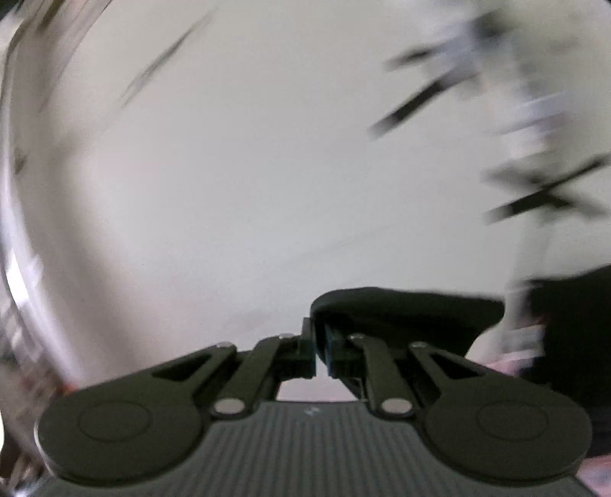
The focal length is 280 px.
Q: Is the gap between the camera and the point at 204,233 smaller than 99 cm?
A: yes
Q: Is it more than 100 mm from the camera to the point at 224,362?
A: no
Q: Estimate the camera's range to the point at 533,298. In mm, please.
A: 280 mm
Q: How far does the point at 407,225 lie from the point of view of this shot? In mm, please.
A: 338 mm
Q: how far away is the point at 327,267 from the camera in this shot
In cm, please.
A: 38.8 cm
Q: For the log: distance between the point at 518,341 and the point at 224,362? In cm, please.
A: 39.0 cm
